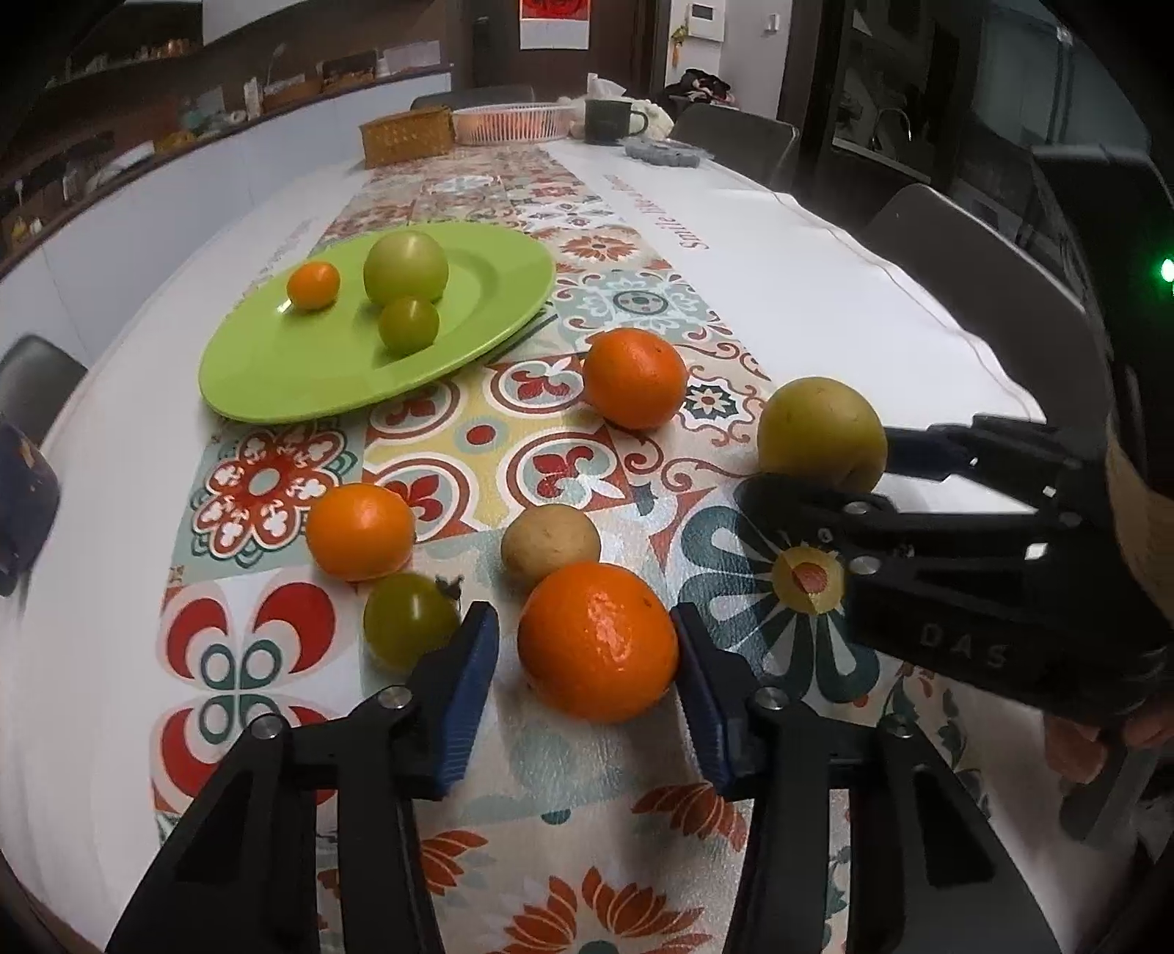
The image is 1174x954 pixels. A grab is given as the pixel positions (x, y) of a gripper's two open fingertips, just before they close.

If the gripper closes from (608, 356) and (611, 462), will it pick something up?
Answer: Yes

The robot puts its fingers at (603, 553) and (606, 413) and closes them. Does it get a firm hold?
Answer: No

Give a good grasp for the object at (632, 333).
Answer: [[550, 382], [712, 401]]

